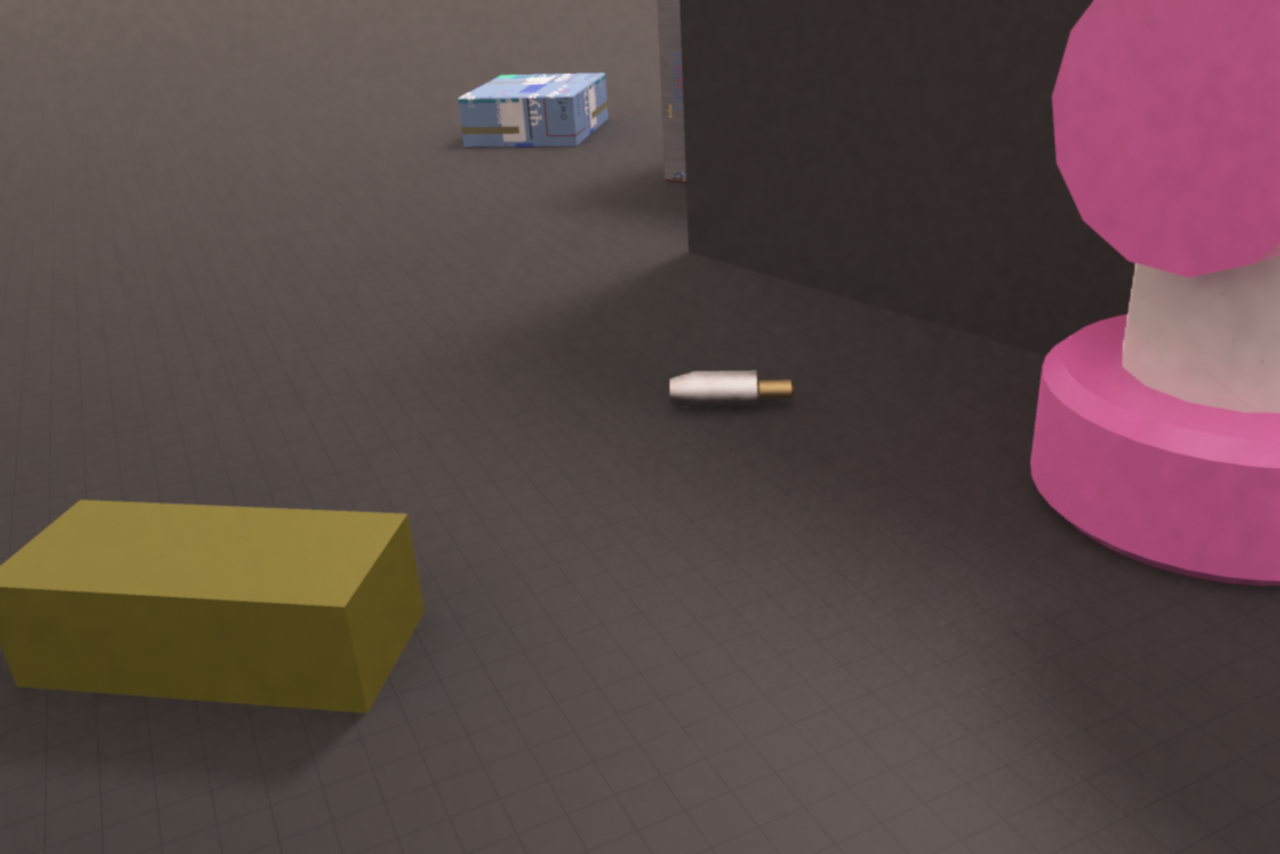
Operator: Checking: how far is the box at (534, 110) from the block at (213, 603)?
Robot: 506 millimetres
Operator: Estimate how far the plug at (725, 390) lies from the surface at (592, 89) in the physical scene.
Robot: 429 millimetres
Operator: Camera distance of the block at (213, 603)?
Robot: 208 millimetres
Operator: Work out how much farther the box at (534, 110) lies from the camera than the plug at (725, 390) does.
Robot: 340 millimetres
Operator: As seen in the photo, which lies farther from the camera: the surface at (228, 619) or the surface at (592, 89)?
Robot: The surface at (592, 89)
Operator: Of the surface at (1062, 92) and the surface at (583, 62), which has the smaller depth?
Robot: The surface at (1062, 92)
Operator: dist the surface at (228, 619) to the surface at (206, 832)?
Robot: 39 millimetres
